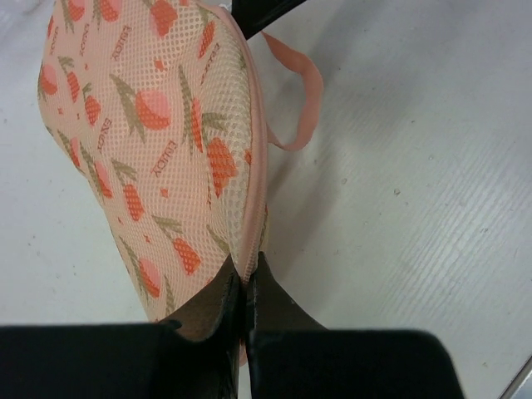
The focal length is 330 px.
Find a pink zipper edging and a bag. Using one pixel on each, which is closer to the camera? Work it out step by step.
Pink zipper edging: at (255, 201), depth ~ 12.4 cm
Bag: at (150, 97), depth ~ 18.7 cm
Compare the depths: 12.4 < 18.7
Answer: pink zipper edging
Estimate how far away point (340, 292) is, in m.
0.220
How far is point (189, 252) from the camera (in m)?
0.173
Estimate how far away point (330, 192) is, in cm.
23.0
